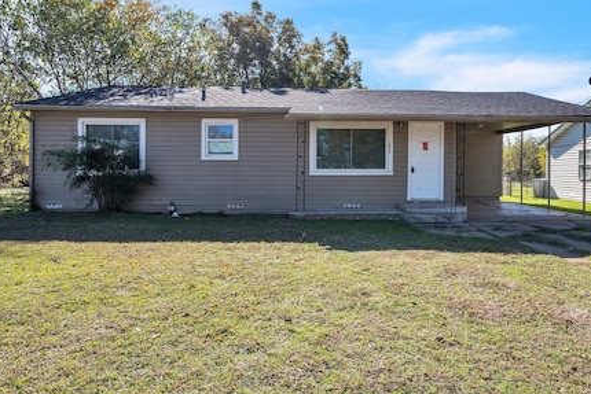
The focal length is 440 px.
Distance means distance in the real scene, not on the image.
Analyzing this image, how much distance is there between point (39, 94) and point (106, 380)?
73.6ft

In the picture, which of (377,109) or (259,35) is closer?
(377,109)

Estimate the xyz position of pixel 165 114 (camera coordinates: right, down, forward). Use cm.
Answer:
(-295, -192, 1057)

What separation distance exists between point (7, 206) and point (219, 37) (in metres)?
19.5

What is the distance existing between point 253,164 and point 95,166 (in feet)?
11.0

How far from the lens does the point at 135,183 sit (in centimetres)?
1039

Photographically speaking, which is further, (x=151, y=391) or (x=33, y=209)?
(x=33, y=209)

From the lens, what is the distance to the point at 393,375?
2654mm

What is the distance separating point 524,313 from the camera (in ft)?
11.7

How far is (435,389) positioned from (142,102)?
9.80m

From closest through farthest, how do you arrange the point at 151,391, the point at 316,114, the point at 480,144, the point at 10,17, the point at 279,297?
the point at 151,391
the point at 279,297
the point at 316,114
the point at 480,144
the point at 10,17

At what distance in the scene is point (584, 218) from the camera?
965 centimetres

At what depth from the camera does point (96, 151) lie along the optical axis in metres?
10.0

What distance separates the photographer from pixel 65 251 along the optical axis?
20.8ft

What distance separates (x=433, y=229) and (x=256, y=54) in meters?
22.9

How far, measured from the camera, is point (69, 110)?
10631 millimetres

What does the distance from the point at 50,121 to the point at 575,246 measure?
1115 cm

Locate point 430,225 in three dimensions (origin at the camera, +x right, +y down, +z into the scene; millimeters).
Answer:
(2813, 597, 8931)

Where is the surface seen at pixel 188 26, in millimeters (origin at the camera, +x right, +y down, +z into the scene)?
(-5493, -8957, 23569)

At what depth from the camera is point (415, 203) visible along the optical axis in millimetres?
10102

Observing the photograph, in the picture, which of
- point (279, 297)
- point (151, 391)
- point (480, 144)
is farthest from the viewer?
point (480, 144)

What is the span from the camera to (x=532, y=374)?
8.49 feet
